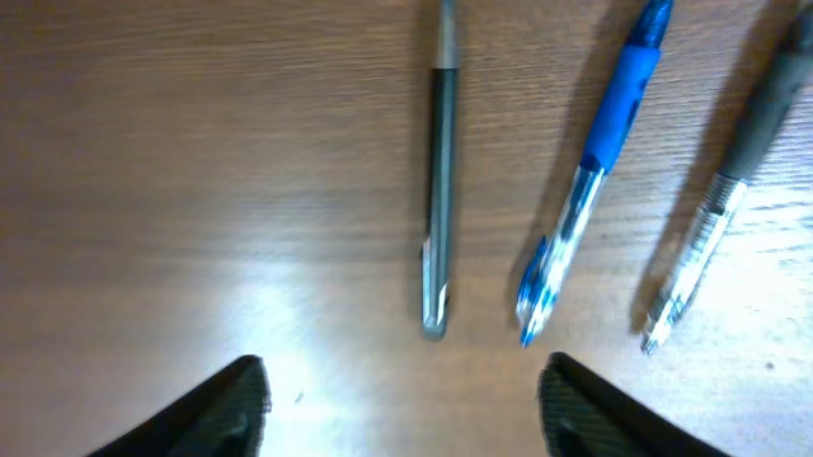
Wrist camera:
If the blue pen located at [546, 272] tows the grey pen located at [771, 99] behind it, which way is the pair heading in the image, left or right?
left
Would the blue pen located at [546, 272] survive a crop that discards the right half of the image?
no
If the gripper closed right now aiming at the grey pen located at [771, 99], on which side of the gripper, from the camera's view, would the grey pen located at [771, 99] be left behind, left or right?
right
